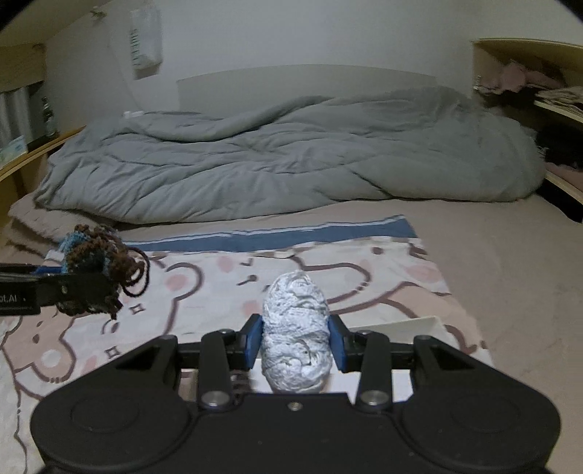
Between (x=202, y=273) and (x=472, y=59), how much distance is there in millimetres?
1477

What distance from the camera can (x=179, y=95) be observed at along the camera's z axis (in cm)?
96.8

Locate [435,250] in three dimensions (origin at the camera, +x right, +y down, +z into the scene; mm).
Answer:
(290, -7, 522)

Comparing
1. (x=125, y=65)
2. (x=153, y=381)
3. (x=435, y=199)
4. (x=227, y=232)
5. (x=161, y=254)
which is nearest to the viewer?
(x=153, y=381)

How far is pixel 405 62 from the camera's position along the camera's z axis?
917mm

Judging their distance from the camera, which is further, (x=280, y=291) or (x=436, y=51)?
(x=436, y=51)

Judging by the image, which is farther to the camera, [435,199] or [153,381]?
[435,199]

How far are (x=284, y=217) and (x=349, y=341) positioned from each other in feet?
1.969

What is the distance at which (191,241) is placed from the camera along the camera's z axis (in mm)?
597

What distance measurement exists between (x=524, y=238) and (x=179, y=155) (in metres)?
1.043

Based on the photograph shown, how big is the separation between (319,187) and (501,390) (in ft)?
2.234

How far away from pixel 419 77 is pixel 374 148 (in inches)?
25.19

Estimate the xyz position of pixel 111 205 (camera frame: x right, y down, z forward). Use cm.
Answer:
(-53.0, -13.7, 62.9)

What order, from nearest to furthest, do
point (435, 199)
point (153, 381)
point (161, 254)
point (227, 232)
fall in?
point (153, 381) < point (161, 254) < point (227, 232) < point (435, 199)

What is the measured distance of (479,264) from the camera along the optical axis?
478 millimetres

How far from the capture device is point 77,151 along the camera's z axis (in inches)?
26.85

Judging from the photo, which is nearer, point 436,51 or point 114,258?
point 114,258

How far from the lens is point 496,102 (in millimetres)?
871

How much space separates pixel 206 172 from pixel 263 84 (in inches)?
21.84

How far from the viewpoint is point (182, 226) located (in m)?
0.696

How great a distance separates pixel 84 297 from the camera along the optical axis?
0.143 m

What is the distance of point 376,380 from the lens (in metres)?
0.063

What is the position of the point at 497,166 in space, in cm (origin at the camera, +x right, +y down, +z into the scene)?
(64.2, -27.8, 66.5)
